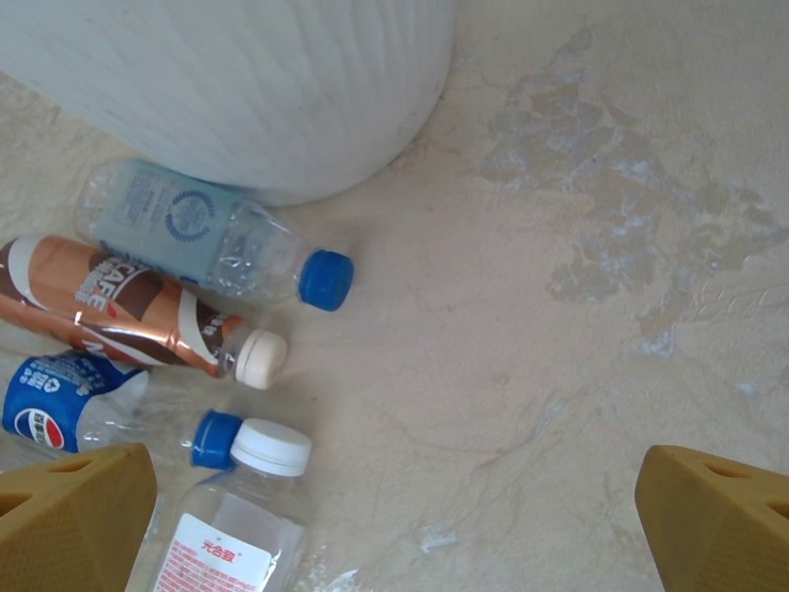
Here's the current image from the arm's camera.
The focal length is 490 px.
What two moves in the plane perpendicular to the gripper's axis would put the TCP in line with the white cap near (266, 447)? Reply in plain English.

In the gripper frame, pointing the fingers straight at the white cap near (266, 447) calls for a shift of 6.5 centimetres left and 10.7 centimetres down.

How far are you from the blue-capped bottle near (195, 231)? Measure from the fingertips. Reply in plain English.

The Euclidean distance from the gripper fingertips to the blue-capped bottle near (195, 231) is 20.6 centimetres.

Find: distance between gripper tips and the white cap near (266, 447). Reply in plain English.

Distance from the fingertips to the white cap near (266, 447): 17.0 centimetres.

